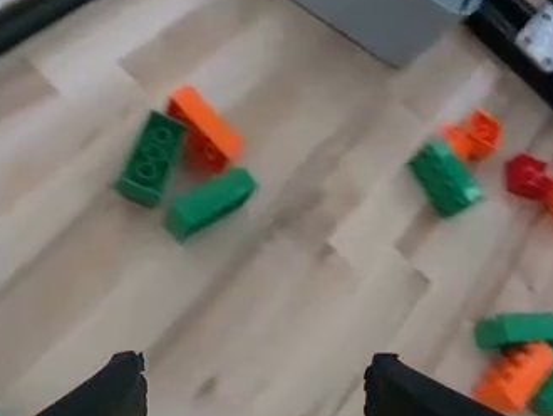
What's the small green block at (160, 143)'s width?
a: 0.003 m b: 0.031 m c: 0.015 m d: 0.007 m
b
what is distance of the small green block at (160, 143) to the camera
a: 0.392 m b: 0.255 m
a
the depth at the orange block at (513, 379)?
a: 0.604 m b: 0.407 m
b
